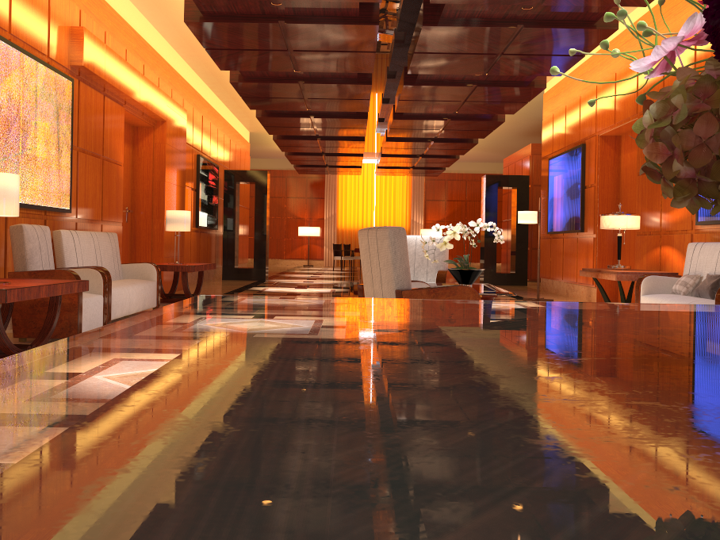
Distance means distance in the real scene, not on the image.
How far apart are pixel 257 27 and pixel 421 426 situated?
8.07 meters

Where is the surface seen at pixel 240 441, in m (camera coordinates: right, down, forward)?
(-0.06, 0.08, 0.33)

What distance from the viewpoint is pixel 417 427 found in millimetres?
364

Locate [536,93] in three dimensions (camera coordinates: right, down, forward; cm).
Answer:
(278, -277, 1102)

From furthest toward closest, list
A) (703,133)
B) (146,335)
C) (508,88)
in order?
(508,88) → (146,335) → (703,133)

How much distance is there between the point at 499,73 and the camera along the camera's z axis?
32.0 feet

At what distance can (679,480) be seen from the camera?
0.95ft

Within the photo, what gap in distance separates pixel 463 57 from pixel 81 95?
468cm

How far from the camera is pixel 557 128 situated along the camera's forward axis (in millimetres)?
13125

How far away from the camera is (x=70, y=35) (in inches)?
295

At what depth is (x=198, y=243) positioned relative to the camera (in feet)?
46.3

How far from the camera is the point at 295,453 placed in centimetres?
31

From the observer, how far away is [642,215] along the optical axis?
30.4 ft

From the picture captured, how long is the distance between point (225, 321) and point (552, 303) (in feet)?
2.04

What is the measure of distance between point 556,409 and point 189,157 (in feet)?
43.7

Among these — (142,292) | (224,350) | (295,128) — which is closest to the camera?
(224,350)

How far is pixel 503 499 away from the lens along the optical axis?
0.86 feet

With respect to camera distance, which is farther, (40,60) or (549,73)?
(549,73)

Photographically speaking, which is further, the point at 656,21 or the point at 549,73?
the point at 549,73

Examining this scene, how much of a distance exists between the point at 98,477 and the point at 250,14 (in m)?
8.02

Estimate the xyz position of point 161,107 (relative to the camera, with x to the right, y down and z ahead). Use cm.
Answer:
(-303, -248, 1061)

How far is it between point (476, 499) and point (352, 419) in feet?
0.40

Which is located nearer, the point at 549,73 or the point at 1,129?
the point at 1,129
